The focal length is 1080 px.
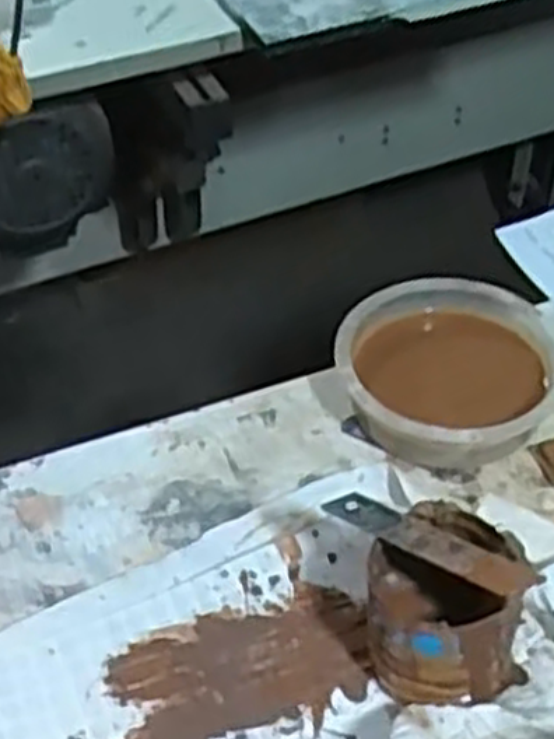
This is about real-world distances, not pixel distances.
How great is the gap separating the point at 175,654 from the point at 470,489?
0.631 ft

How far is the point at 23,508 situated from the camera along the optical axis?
1.892 feet

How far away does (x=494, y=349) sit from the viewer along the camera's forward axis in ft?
2.107

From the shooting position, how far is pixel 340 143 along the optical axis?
1.598m

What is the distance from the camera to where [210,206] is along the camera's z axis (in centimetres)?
157.5

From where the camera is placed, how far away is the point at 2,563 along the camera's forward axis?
0.554 meters

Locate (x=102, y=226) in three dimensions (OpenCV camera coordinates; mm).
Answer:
(-233, -188, 1460)

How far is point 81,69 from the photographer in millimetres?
898

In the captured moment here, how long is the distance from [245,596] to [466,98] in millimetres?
1306

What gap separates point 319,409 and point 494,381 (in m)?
0.104

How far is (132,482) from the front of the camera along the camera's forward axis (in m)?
0.589

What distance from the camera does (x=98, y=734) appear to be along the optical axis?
0.482 m

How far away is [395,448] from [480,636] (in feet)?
0.564

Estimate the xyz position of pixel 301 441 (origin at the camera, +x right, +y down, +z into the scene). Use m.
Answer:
(0.014, 0.042, 0.614)

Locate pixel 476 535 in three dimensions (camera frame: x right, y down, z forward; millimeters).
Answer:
(88, 74, 470)

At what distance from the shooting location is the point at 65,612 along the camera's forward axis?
1.718 ft

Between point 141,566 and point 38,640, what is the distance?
0.066 m

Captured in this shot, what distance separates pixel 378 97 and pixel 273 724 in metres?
1.258
